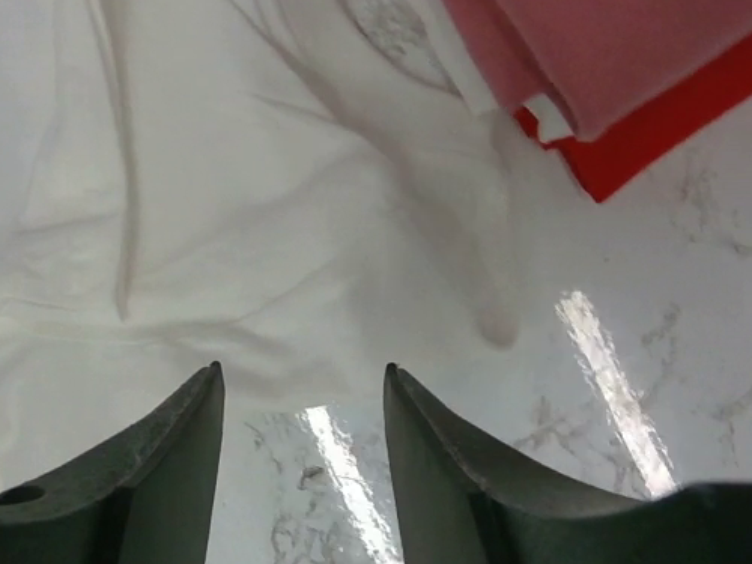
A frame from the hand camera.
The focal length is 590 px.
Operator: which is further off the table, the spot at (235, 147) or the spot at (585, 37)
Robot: the spot at (585, 37)
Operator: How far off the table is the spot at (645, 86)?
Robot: 75 millimeters
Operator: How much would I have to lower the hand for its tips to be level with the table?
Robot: 80 millimeters
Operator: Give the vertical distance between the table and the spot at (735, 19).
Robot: 76 millimeters
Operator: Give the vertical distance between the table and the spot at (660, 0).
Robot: 80 millimeters
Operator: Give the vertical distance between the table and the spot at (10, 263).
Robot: 0 millimeters
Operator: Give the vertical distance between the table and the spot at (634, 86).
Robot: 76 millimeters
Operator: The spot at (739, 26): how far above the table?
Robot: 73 millimeters
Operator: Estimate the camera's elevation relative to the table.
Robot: 220 millimeters
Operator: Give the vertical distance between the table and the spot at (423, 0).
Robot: 32 millimeters
